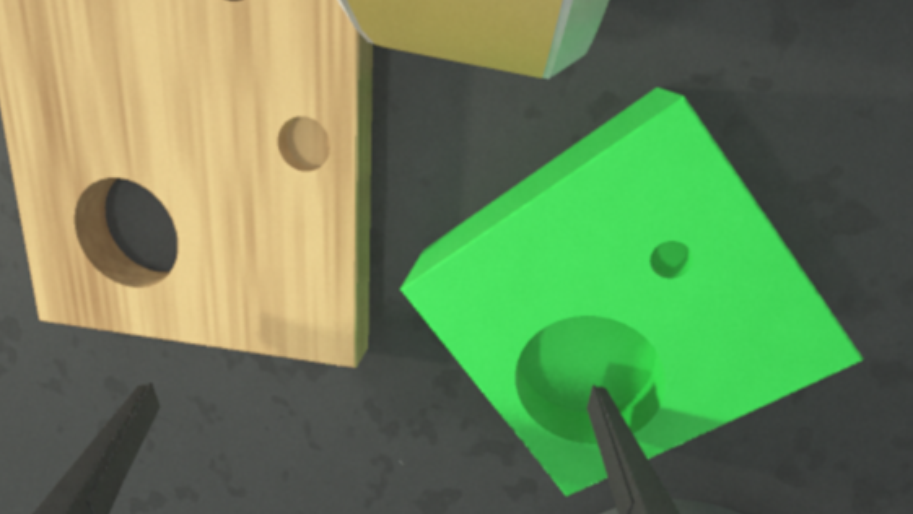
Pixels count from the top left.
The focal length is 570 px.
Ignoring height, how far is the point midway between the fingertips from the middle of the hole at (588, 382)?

1.8 inches

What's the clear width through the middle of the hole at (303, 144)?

0.5 inches

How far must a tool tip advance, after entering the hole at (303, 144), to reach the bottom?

0.2 inches

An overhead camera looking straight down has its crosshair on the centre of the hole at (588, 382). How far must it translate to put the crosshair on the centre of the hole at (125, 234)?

4.7 inches

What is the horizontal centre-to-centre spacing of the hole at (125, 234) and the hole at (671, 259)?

5.1 inches

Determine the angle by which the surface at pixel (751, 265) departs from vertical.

90°

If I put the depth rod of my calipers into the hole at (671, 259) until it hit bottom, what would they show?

0.2 inches

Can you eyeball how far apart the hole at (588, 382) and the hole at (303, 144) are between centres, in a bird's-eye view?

3.2 inches

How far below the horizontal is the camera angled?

68°

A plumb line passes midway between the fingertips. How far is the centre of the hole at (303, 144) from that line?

2.2 inches

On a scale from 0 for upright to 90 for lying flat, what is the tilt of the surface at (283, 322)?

90°

